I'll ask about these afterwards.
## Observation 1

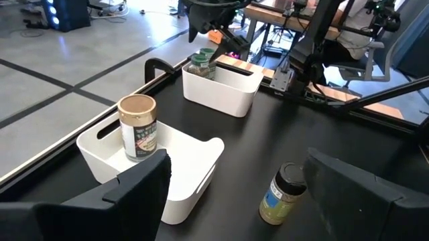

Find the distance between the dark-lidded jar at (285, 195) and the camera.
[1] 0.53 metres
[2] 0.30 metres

2

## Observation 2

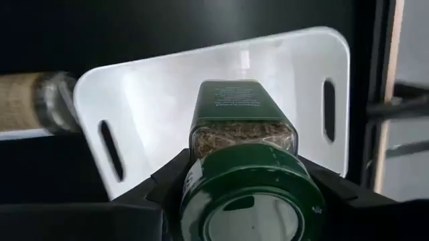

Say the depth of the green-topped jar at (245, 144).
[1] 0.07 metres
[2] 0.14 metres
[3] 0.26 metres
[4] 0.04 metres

1

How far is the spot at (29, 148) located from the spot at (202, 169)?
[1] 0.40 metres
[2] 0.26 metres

2

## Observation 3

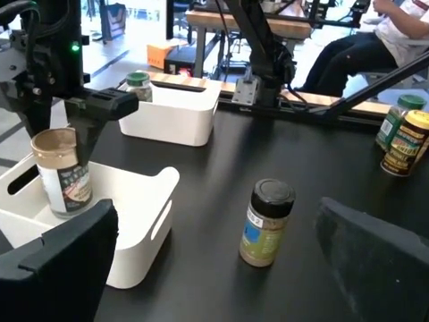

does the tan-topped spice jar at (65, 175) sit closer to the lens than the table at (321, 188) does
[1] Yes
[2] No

1

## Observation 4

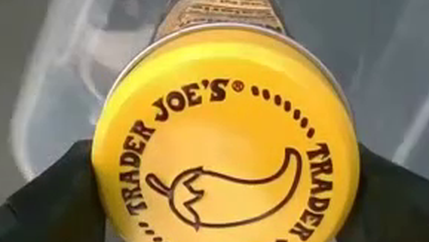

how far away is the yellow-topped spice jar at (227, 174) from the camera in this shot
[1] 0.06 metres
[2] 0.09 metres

2

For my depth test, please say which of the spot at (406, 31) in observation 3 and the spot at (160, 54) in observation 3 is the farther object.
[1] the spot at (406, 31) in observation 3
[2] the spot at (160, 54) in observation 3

2

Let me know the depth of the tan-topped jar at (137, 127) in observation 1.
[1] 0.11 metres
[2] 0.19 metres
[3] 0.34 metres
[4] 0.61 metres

3

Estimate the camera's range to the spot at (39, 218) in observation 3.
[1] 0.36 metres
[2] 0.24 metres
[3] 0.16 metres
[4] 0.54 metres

1

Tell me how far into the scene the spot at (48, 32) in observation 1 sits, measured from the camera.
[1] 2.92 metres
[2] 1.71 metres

1

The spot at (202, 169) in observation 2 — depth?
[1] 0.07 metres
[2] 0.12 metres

1

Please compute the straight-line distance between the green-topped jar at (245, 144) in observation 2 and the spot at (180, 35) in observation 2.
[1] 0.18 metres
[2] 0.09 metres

1

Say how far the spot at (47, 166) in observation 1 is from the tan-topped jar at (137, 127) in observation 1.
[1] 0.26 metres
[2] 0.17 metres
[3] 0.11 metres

2

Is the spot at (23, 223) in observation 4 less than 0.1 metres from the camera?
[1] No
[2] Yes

2

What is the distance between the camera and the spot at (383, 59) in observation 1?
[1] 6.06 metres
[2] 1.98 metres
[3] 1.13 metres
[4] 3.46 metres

2

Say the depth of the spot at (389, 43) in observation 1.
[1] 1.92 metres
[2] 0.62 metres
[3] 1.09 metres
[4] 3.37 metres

1

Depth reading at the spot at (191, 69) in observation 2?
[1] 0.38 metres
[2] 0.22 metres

2

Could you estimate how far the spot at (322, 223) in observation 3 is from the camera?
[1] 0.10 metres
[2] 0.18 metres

1

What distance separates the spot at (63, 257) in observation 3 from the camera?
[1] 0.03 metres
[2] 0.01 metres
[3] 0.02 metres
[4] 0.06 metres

4

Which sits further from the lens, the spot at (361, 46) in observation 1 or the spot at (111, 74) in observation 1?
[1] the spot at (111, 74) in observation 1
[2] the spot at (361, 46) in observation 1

1

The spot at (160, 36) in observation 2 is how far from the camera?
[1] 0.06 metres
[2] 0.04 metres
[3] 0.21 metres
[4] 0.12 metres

3

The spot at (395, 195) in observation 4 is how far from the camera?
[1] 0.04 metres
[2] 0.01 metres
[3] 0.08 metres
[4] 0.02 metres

3

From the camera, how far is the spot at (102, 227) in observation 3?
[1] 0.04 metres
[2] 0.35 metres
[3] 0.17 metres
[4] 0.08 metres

4

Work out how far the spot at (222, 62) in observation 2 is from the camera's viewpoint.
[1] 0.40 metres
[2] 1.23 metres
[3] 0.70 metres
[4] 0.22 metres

4

